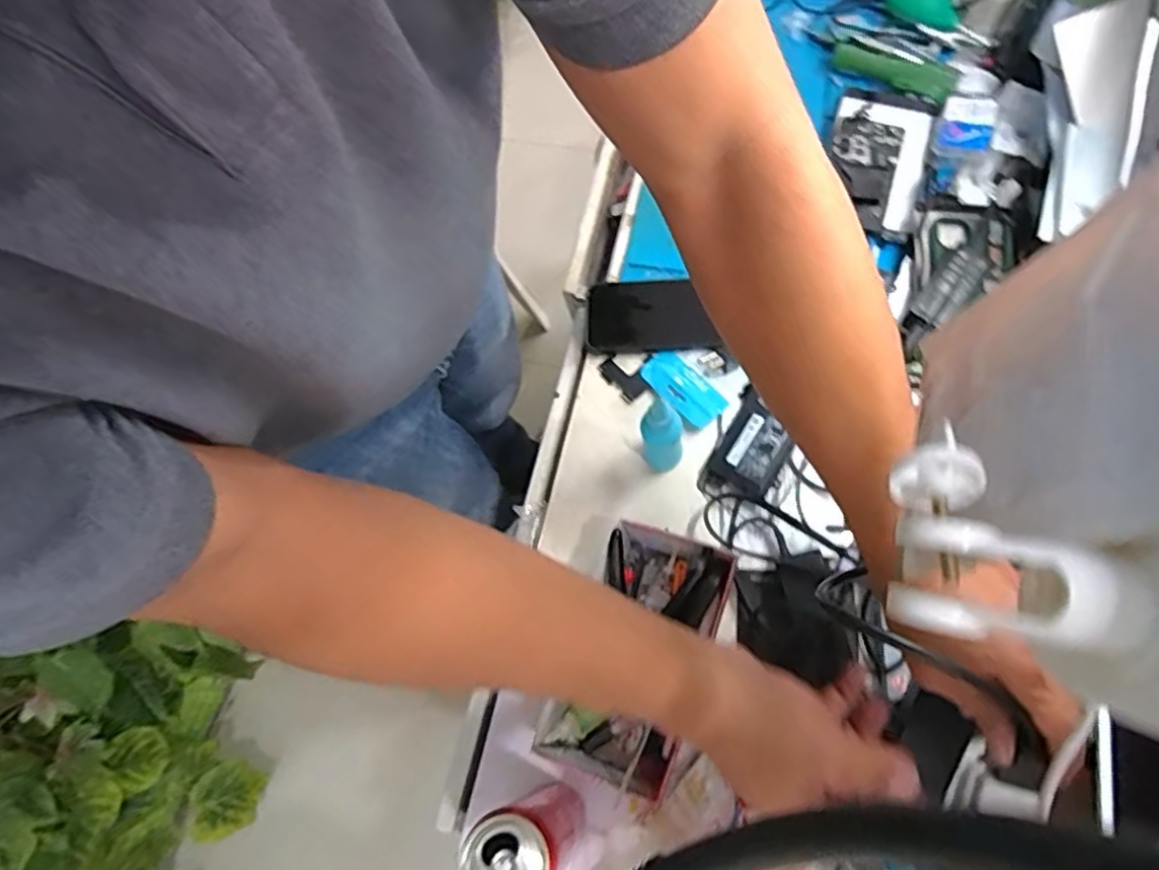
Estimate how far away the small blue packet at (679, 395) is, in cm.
65.0
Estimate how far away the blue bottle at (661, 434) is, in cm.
58.7
